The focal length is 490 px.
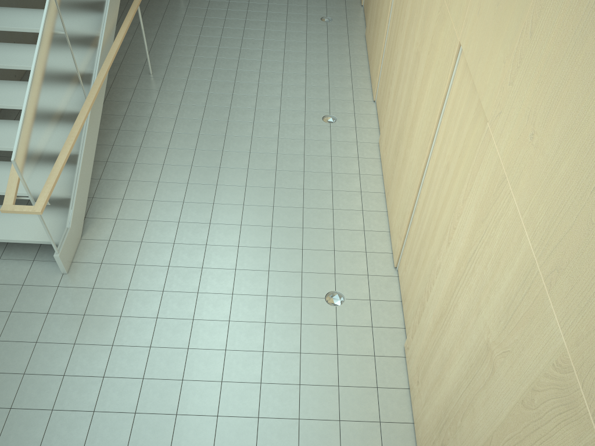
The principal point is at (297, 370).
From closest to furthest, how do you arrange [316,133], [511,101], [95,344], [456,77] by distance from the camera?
[511,101] → [456,77] → [95,344] → [316,133]

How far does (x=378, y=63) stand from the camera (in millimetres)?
6326

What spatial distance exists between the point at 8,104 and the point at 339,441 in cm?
481

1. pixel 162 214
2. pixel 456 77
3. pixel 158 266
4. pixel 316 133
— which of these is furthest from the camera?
pixel 316 133

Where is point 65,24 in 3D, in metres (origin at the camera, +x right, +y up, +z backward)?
(-2.10, 3.15, -4.49)

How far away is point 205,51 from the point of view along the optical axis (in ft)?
23.6

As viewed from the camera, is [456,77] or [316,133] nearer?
[456,77]

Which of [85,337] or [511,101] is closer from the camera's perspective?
[511,101]

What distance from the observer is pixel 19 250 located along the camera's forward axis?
15.8 feet

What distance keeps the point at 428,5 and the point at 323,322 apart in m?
2.68

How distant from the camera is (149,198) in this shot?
17.5 ft

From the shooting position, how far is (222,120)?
6.22 metres

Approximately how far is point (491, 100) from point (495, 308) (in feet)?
3.74

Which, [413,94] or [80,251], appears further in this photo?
[80,251]

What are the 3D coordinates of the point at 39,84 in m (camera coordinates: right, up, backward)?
(-2.13, 2.36, -4.07)

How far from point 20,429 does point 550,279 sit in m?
3.69

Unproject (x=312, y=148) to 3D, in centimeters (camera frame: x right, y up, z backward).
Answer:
(19, 269, -597)

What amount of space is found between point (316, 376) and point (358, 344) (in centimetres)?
52

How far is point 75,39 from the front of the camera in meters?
4.70

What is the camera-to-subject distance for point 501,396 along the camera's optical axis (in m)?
2.37

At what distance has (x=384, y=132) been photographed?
5688 millimetres

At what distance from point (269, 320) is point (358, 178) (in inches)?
92.2

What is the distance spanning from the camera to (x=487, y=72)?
106 inches
